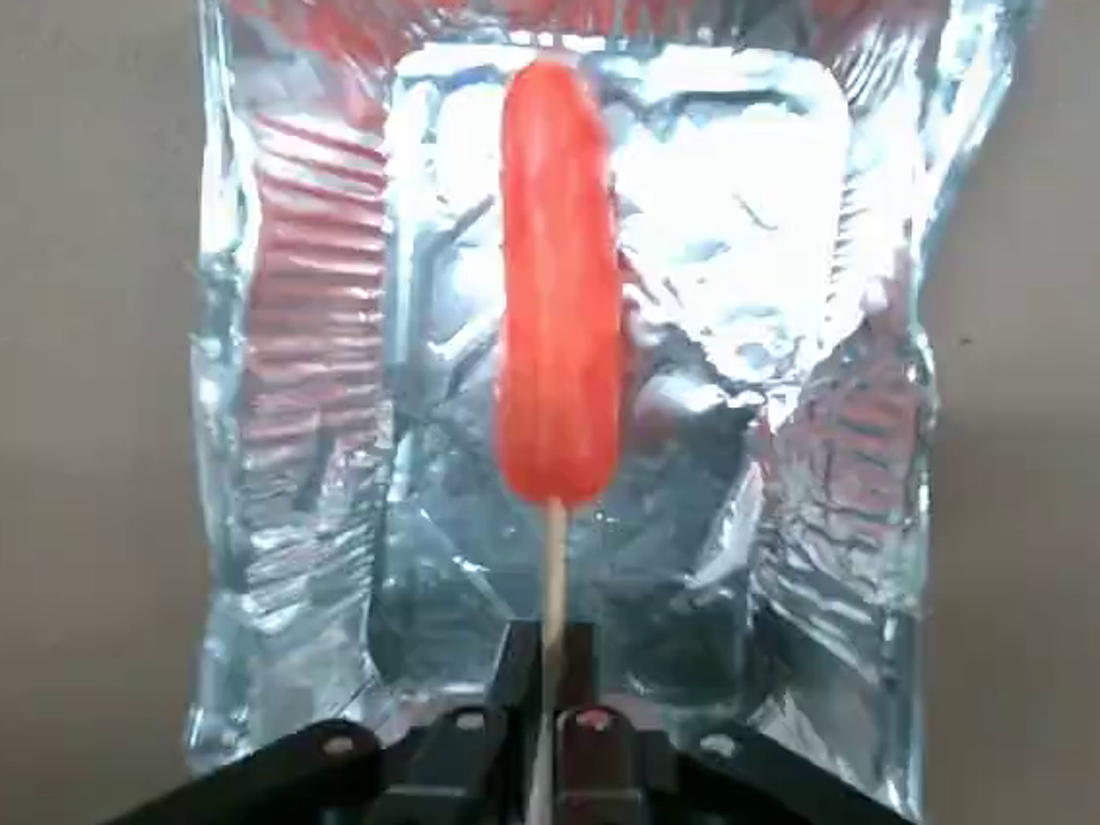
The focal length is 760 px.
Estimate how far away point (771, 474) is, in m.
0.184
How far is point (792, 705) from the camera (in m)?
0.182
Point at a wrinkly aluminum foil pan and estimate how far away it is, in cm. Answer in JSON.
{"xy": [303, 429], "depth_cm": 16.4}
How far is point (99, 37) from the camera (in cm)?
18.3
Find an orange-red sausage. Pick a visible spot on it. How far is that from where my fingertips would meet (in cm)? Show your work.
Where the fingertips would meet: pixel (555, 662), depth ≈ 15.6 cm
Orange-red sausage: pixel (557, 282), depth ≈ 15.6 cm
Ahead = object depth − fingertip depth = 15.6 − 15.6 = 0.0 cm
Right of the fingertips ≈ 0.1 cm
Down from the fingertips ≈ -7.9 cm
Straight-line distance = √(ahead² + right² + down²) = √(0.0² + 0.1² + (-7.9)²) = 7.9 cm
